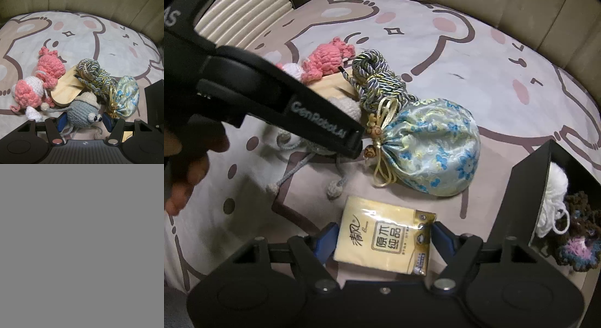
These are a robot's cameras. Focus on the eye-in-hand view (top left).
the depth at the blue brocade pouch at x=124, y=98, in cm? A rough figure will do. 15 cm
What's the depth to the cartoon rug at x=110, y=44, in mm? 263 mm
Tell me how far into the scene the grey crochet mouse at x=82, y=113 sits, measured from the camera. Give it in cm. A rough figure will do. 13 cm
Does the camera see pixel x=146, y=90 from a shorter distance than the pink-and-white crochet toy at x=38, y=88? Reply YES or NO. NO
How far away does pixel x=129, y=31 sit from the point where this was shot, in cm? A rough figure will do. 32 cm
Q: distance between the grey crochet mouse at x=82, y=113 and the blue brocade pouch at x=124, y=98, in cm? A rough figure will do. 8 cm
